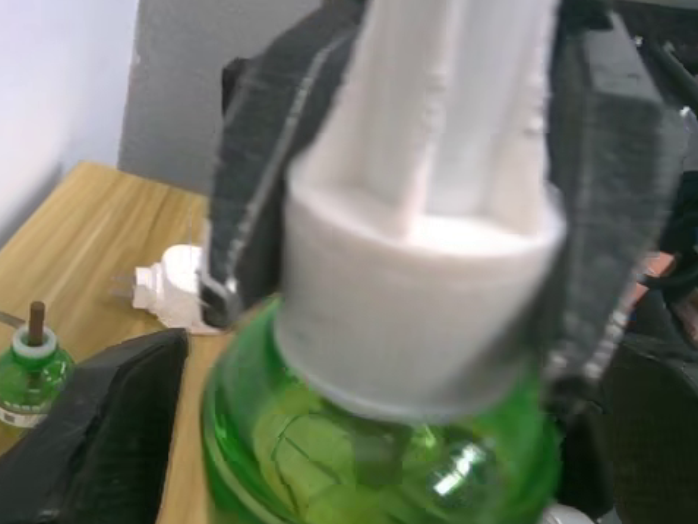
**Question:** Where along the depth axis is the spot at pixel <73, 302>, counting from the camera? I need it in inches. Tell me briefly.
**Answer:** Somewhere near 15.8 inches.

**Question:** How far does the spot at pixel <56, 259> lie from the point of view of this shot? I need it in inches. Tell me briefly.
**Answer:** The depth is 17.0 inches.

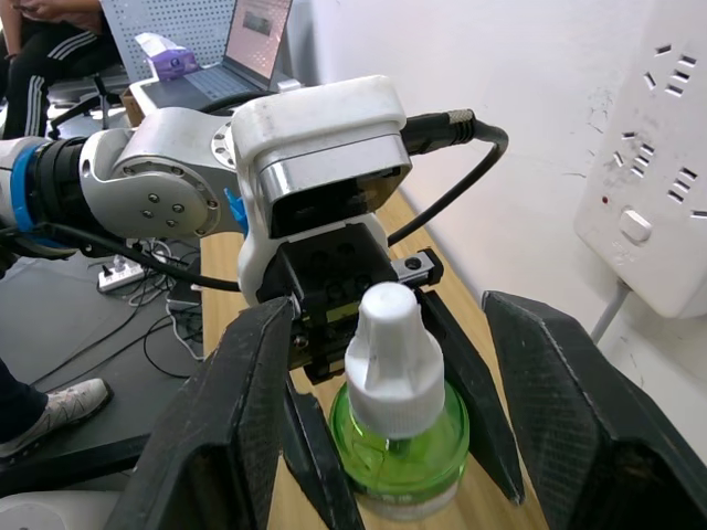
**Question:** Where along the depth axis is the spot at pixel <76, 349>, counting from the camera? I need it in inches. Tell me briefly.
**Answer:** Somewhere near 44.9 inches.

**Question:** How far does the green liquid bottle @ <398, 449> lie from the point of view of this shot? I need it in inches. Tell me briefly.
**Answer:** The depth is 4.5 inches.

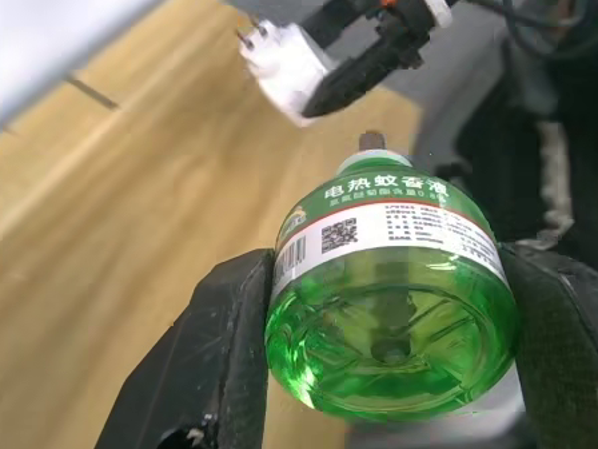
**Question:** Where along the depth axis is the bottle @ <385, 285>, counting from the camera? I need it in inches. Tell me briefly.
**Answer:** Somewhere near 3.0 inches.

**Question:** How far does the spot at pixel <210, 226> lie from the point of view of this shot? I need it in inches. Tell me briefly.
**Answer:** The depth is 15.1 inches.

